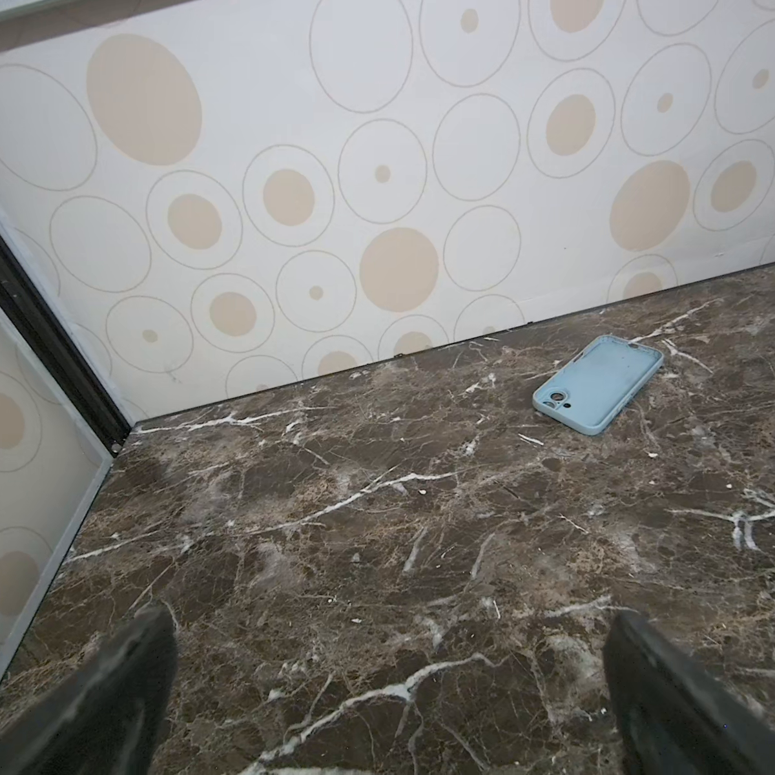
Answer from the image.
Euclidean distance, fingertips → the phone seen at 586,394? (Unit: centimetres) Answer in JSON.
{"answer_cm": 42.2}
